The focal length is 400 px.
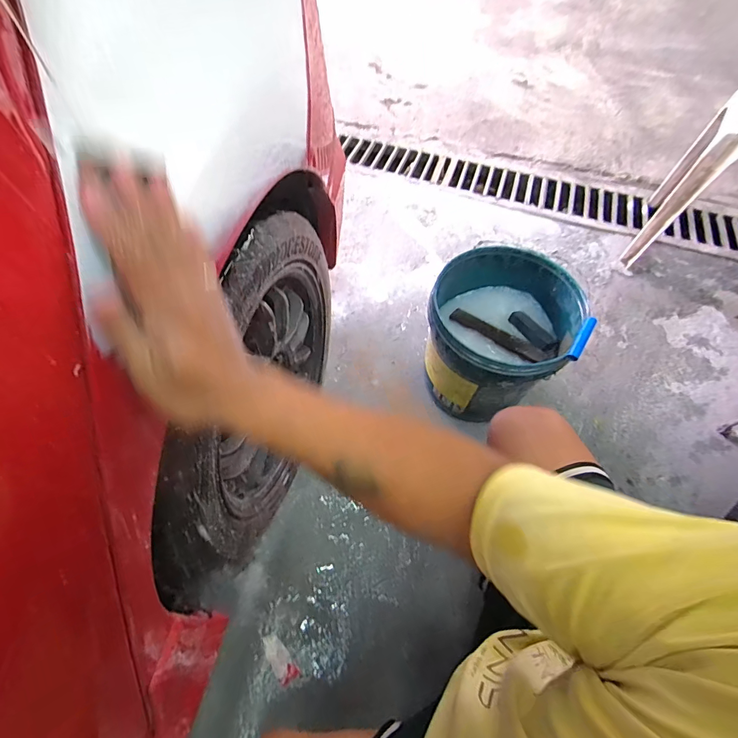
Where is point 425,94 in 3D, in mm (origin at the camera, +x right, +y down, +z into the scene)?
(254, -1239, 1786)

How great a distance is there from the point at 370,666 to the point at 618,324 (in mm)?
1111

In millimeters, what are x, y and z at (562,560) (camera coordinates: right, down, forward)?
(119, 118, 244)

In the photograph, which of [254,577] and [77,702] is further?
[254,577]

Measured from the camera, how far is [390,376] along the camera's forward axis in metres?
1.05

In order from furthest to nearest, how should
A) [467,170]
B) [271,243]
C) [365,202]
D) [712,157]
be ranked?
[467,170]
[365,202]
[712,157]
[271,243]

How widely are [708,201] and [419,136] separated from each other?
1168mm

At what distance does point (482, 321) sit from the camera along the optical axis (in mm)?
924

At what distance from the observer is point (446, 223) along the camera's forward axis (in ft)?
4.54

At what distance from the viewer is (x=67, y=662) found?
1.788ft

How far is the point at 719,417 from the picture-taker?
3.430 feet

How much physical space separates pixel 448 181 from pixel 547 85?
0.81 metres

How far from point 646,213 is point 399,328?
3.571 ft

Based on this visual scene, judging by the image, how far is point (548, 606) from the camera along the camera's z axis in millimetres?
248

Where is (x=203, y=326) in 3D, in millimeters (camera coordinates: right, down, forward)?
(-120, -31, 287)

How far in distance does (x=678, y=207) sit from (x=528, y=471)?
1.20 metres

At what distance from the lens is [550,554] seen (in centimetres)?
25.1

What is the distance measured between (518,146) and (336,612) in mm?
1808

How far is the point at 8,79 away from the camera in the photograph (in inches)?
7.70

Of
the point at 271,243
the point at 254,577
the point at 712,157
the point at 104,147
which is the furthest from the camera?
the point at 712,157

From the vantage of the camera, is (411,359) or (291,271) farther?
(411,359)

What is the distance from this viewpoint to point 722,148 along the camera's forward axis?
102.3 centimetres

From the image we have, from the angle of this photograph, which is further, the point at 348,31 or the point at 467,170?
the point at 348,31
